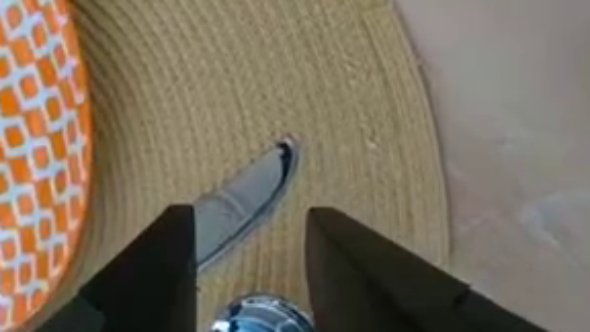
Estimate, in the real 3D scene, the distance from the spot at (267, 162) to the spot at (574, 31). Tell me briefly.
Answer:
Roughly 9.6 centimeters.
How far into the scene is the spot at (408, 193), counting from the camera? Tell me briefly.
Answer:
Roughly 20.4 centimeters.
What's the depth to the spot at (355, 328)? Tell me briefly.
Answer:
Depth: 8.7 centimeters.
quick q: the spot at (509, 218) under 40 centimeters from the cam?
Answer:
yep
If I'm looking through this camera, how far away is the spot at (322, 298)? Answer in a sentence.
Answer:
It's 10.0 centimeters away.
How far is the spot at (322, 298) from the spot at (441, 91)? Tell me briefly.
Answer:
About 11.1 centimeters apart.
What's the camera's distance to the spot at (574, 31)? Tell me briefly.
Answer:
About 18.1 centimeters.
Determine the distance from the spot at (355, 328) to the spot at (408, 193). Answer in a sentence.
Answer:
That's roughly 12.0 centimeters.
